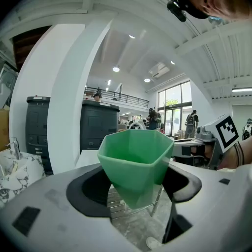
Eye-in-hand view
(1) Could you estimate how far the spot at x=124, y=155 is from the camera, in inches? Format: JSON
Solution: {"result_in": 4.4}
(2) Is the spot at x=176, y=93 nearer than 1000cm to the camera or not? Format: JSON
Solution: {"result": true}
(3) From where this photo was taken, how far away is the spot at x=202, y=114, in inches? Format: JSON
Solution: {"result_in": 116.5}
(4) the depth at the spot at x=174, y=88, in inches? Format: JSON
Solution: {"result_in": 194.1}
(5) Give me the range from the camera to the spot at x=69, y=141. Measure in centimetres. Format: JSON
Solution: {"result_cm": 47.9}
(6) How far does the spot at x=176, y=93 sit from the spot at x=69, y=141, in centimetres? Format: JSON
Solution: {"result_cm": 674.8}
